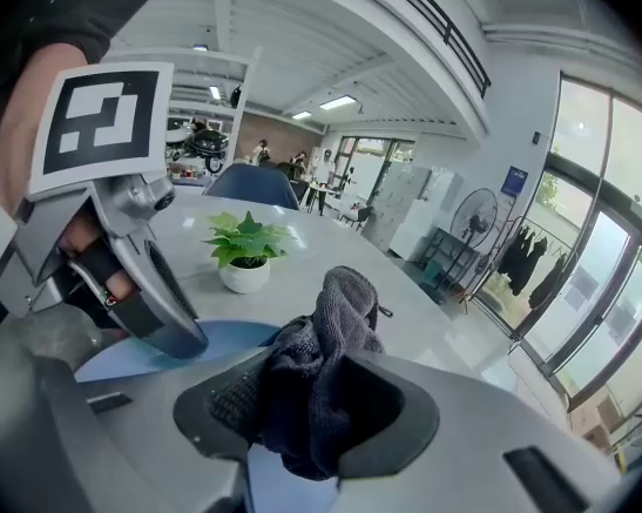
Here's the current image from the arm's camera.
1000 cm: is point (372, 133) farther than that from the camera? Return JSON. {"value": false}
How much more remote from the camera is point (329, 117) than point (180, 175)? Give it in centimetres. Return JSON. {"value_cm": 310}
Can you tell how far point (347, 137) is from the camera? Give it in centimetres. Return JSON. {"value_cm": 526}
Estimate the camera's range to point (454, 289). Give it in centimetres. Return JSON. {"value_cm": 244}
